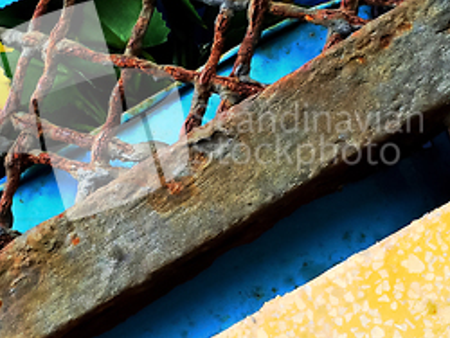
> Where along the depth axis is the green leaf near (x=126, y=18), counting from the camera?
~0.685m
